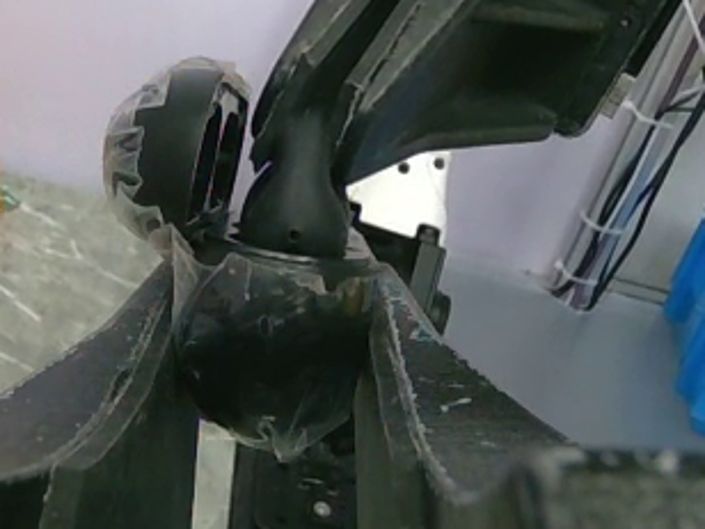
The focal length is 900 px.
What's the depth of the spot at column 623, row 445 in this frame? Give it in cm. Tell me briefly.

The camera is separated from the spot at column 623, row 445 by 67.3 cm.

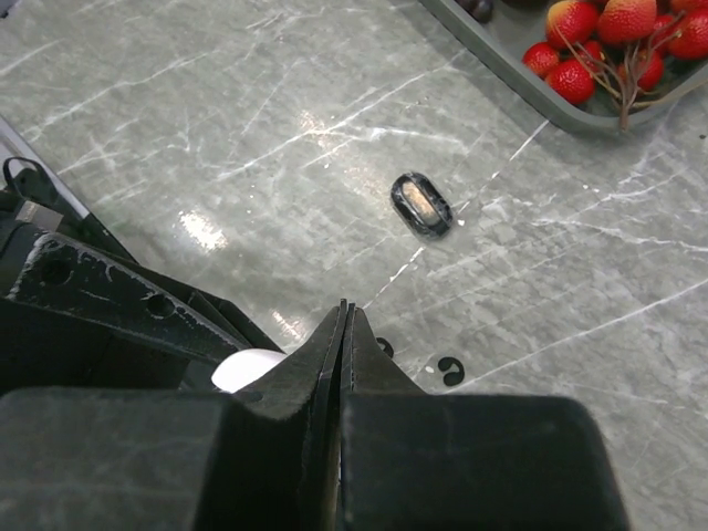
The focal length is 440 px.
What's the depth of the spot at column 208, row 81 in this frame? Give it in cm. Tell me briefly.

The camera is separated from the spot at column 208, row 81 by 44.9 cm.

